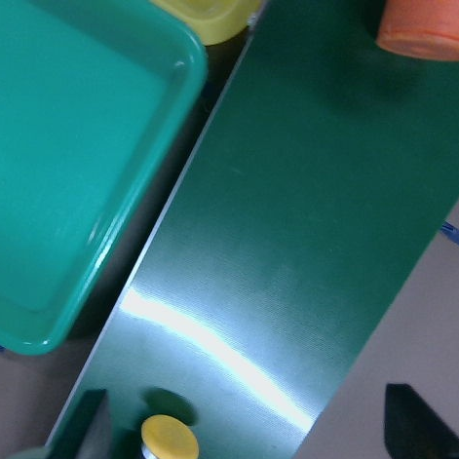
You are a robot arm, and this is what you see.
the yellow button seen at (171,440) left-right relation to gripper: left
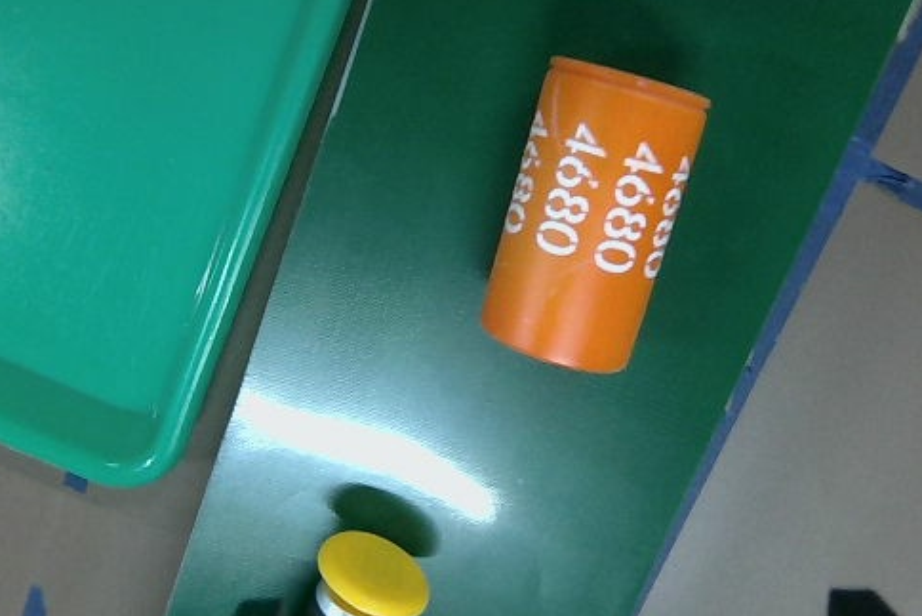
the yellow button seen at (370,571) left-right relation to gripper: left
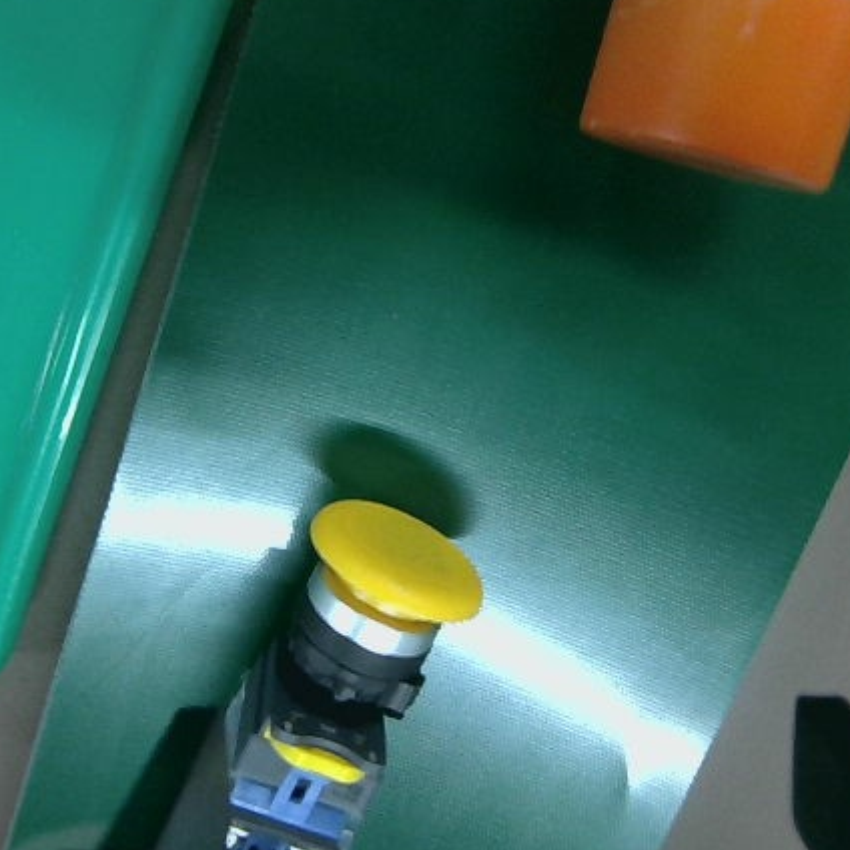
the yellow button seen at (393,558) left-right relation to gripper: left
